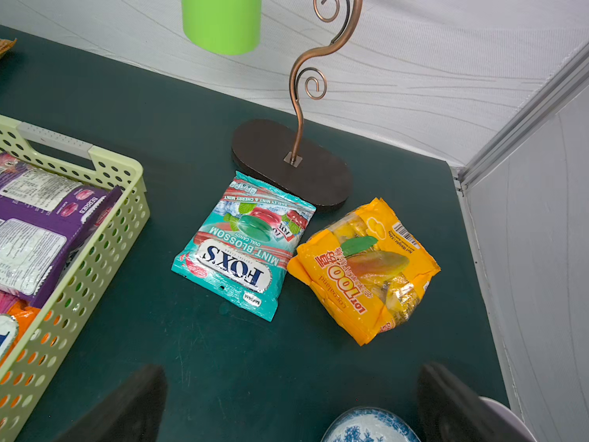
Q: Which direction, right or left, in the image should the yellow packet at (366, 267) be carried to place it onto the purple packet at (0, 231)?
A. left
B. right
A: A
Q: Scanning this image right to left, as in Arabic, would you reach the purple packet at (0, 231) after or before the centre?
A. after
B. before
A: A
